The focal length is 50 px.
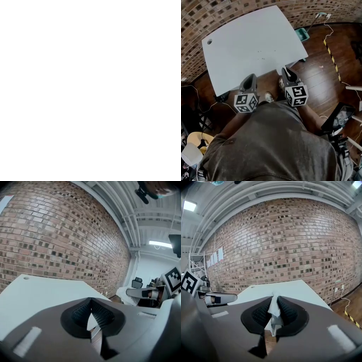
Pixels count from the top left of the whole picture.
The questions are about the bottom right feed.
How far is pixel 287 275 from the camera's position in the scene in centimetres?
72.3

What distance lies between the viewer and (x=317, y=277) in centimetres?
63.0

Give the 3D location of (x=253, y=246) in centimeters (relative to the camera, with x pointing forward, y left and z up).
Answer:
(76.1, 28.0, 38.2)

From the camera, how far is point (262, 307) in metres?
0.07

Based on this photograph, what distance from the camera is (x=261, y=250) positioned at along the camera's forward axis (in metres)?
0.75

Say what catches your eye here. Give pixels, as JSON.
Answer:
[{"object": "white tissue", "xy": [274, 312]}]

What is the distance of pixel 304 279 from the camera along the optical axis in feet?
2.23

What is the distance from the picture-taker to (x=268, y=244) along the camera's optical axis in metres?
0.71

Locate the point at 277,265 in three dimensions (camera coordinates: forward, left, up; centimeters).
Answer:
(73.1, -9.1, 8.2)

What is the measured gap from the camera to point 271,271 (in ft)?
2.50

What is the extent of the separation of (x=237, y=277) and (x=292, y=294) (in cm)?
94.6

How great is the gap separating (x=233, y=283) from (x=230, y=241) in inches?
33.21

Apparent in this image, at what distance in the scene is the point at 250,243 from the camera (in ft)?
2.50

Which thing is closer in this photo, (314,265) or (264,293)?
(264,293)

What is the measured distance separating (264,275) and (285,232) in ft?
2.33

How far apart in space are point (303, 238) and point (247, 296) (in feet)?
3.30

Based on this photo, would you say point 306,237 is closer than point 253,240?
Yes

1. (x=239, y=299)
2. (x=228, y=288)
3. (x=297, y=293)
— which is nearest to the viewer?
(x=297, y=293)
